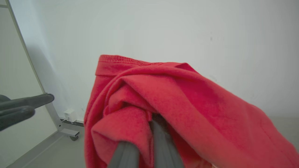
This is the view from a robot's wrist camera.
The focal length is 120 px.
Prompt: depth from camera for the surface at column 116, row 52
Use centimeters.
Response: 58.8 cm

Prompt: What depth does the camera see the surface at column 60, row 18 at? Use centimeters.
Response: 62.0 cm

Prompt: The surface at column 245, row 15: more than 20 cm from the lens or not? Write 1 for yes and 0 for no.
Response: 1

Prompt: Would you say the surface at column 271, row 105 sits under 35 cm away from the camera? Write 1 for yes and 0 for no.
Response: 0

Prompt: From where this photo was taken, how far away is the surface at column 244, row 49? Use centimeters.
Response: 41.2 cm

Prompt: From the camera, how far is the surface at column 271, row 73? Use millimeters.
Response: 411 mm

